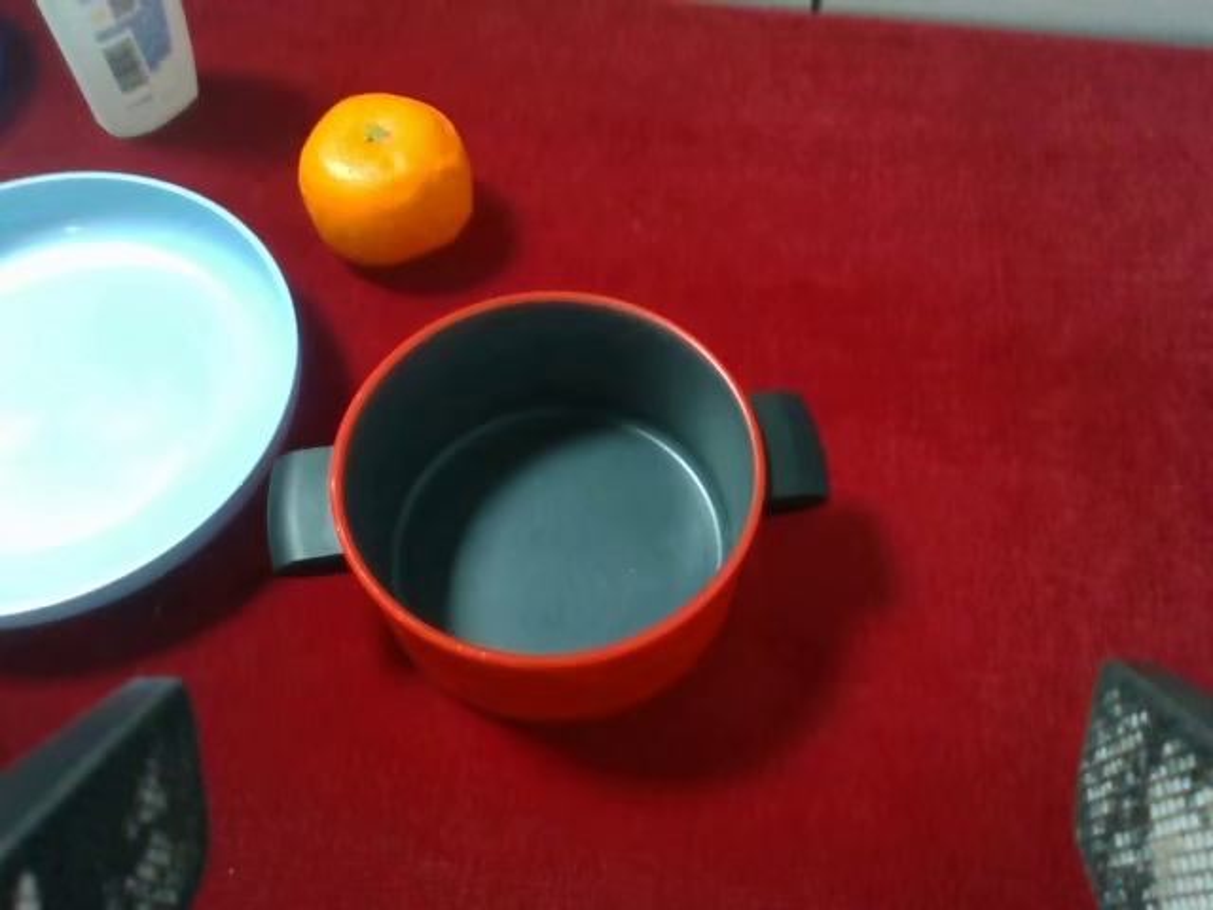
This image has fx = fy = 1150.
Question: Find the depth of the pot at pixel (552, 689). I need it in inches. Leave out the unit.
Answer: 14.4

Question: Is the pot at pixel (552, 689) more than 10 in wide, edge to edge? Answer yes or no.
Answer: no

